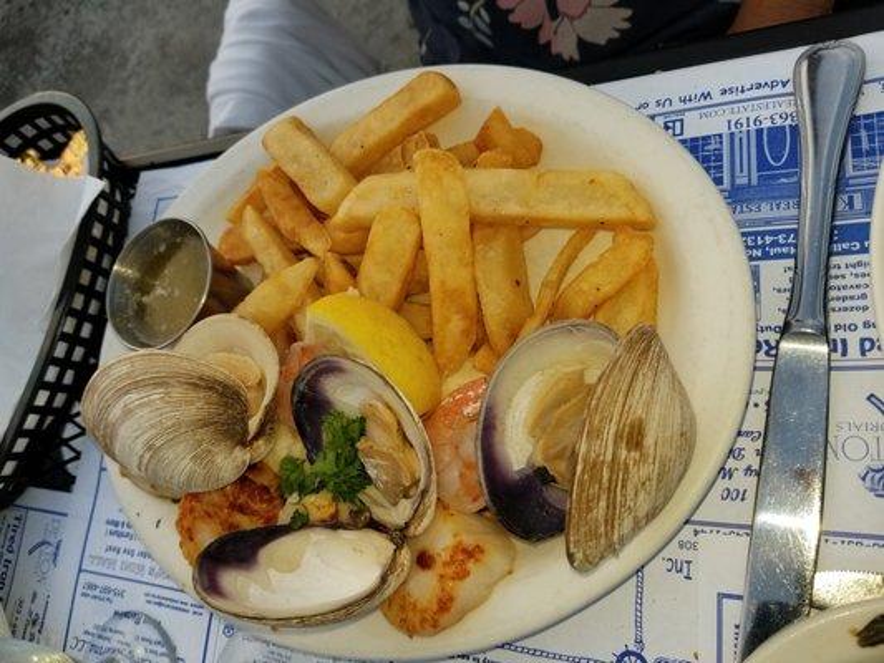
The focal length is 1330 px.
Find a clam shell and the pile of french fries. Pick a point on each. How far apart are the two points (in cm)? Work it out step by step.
Clam shell: at (629, 450), depth ≈ 47.1 cm
Pile of french fries: at (437, 231), depth ≈ 54.0 cm
Difference in the image plane ≈ 10.7 cm
Depth difference = 54.0 − 47.1 = 6.9 cm
Total distance = √(difference in the image plane² + depth difference²) = √(10.7² + 6.9²) = 12.7 cm
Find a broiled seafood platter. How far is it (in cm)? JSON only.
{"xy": [407, 375], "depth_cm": 52.7}
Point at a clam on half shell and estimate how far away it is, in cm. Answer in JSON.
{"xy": [325, 552], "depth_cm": 51.6}
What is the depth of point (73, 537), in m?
0.662
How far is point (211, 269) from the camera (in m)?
0.592
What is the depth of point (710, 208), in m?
0.525
